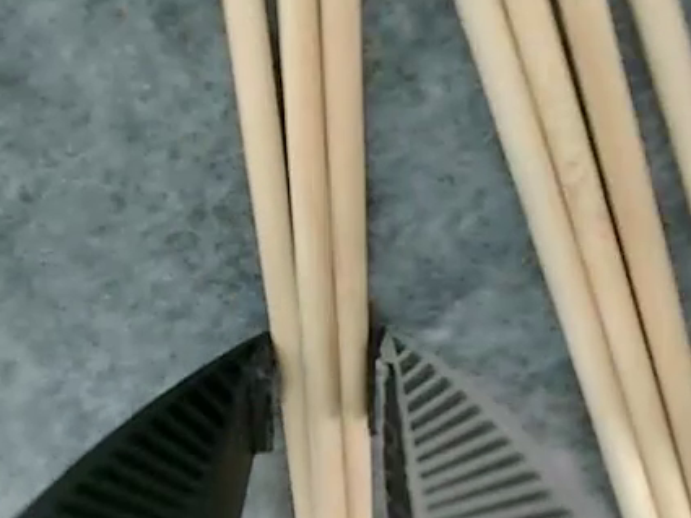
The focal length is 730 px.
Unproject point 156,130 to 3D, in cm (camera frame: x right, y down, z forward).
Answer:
(-3.0, -2.1, 11.6)

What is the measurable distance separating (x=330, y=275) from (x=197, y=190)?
26mm

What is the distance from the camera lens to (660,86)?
4.32 inches

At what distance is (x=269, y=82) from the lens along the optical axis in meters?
0.113

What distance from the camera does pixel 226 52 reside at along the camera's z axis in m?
0.111

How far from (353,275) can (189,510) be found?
0.048 metres

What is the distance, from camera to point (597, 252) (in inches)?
4.72

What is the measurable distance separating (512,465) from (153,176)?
70 mm

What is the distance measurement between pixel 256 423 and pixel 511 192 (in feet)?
0.183

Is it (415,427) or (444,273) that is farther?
(444,273)

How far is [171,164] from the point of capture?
11.8 centimetres

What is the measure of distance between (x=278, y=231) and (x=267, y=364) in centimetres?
2.3

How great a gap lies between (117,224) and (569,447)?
0.090m

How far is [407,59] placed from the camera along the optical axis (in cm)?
11.2

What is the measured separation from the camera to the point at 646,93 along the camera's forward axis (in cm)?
11.3

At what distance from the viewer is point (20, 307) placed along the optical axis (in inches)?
5.05

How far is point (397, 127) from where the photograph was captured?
11.7 cm

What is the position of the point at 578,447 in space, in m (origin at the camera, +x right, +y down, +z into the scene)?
(0.043, 0.035, 0.138)

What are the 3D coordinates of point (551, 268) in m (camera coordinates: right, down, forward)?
(0.034, 0.002, 0.121)

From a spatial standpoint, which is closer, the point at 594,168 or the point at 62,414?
the point at 594,168
